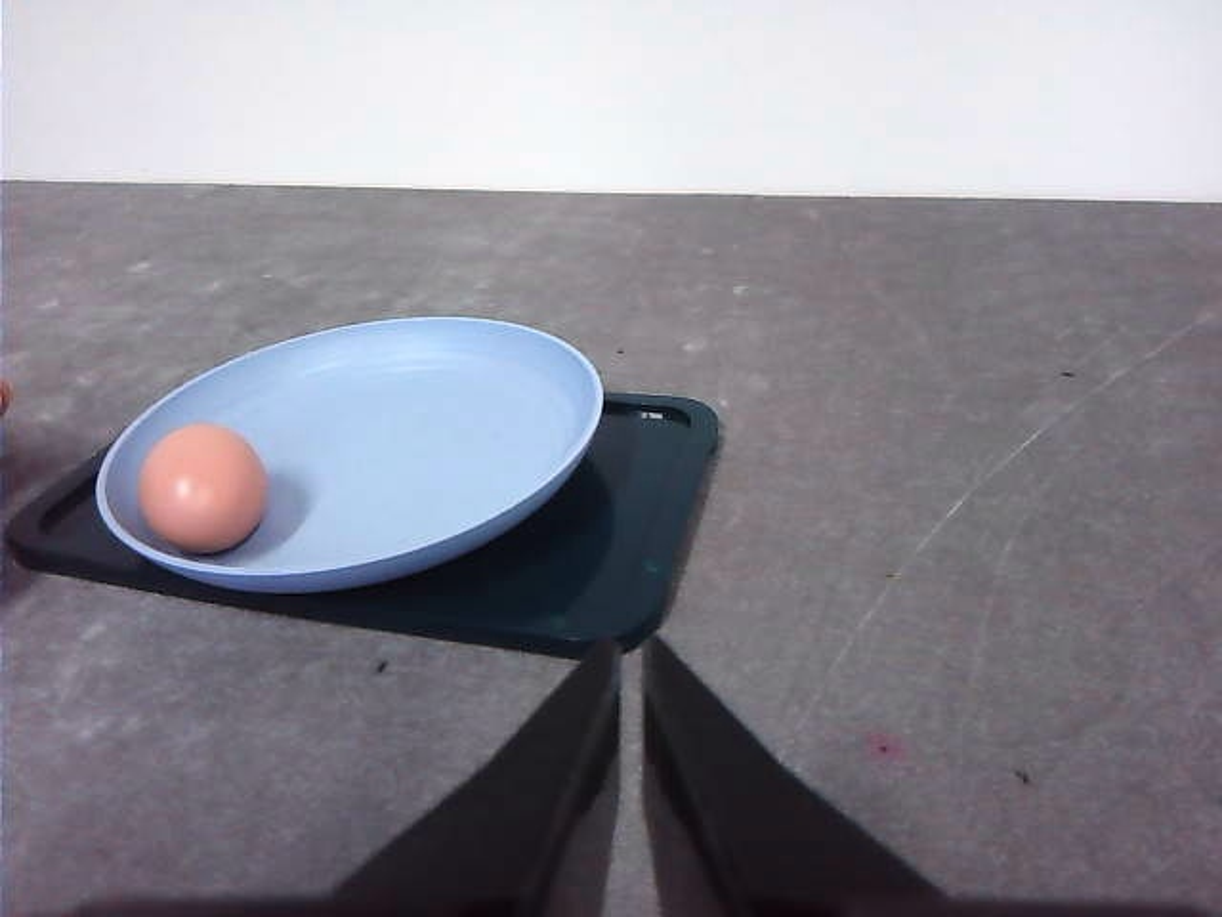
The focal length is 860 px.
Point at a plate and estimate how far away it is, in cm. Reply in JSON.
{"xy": [409, 438], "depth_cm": 38.5}
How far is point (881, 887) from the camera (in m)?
0.07
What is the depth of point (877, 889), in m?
0.07
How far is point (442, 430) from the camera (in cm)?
38.7
